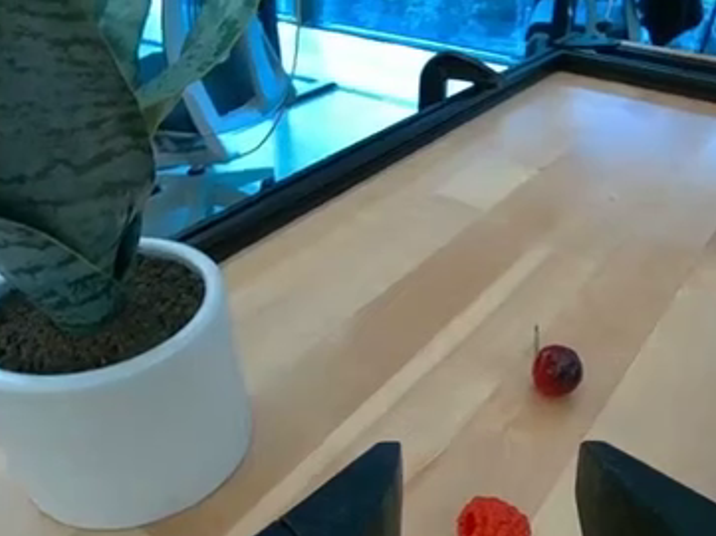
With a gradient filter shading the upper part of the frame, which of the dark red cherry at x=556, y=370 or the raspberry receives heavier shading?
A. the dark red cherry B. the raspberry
A
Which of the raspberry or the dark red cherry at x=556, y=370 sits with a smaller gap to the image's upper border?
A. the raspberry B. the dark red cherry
B
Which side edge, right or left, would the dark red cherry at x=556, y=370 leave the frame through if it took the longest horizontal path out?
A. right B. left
B
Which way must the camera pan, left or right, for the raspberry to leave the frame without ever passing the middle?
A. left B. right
A
